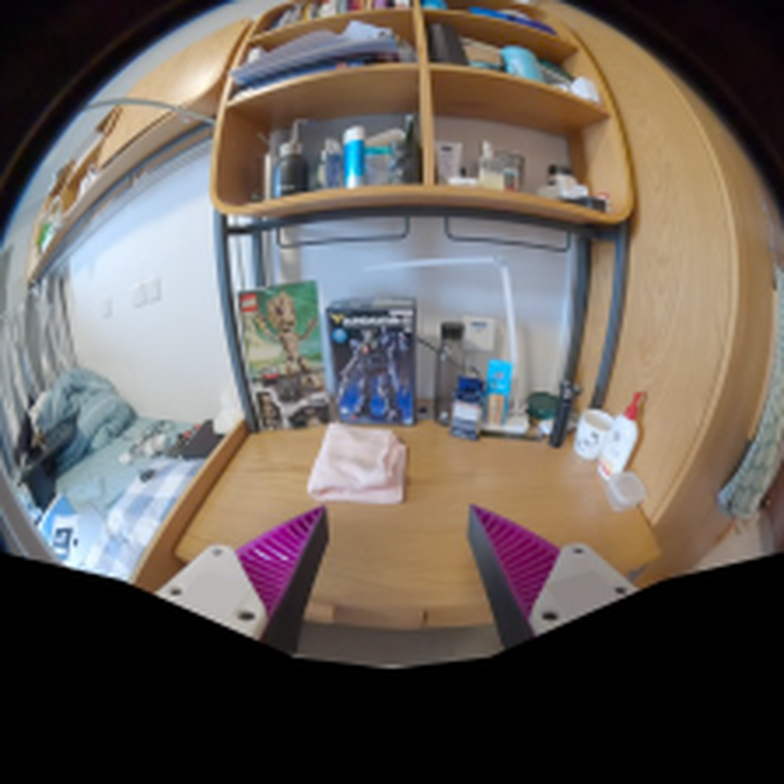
The pale towel at pixel (351, 463) is approximately 7.0 inches in width.
